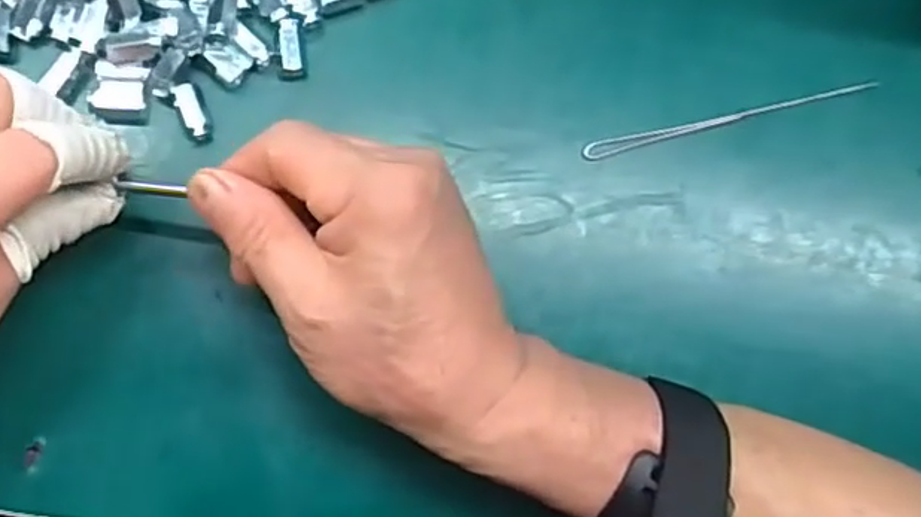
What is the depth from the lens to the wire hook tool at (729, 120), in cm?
36.2
